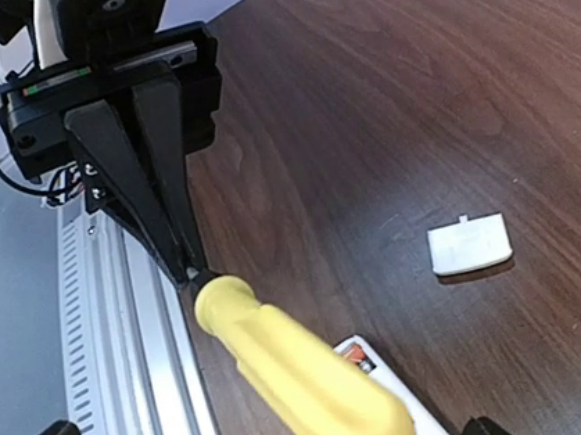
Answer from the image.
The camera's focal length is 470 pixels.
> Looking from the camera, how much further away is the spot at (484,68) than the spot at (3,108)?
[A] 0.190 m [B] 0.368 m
[A]
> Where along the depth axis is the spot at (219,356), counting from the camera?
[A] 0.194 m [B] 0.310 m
[B]
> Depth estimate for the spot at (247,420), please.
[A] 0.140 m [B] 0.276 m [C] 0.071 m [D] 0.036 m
[B]
